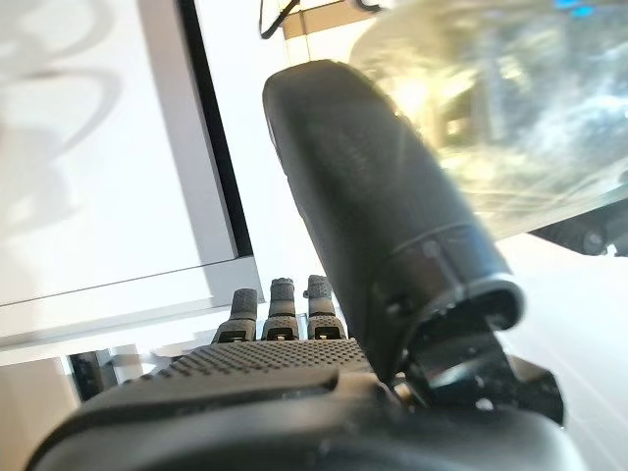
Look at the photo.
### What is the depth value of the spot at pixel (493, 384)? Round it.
Around 5 cm

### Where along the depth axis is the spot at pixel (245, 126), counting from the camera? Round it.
Around 31 cm

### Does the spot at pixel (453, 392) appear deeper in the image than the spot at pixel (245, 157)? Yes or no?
No

